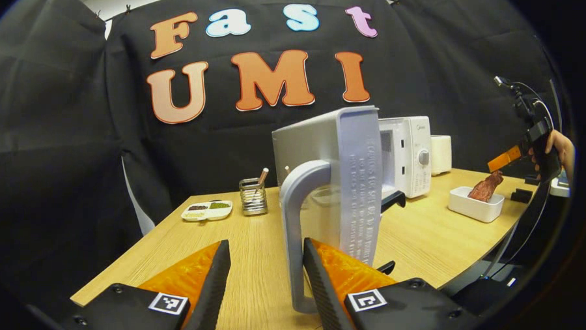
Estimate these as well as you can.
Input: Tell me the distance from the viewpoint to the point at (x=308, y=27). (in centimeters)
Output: Approximately 87.1 centimeters.
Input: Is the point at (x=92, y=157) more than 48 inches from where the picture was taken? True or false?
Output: False
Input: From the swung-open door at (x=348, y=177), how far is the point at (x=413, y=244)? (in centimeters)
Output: The distance is about 31.2 centimeters.
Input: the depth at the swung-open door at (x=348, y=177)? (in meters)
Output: It's roughly 0.127 meters from the lens.
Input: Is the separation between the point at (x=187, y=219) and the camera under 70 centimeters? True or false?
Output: True
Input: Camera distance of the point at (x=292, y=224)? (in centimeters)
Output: It's about 13.6 centimeters away.
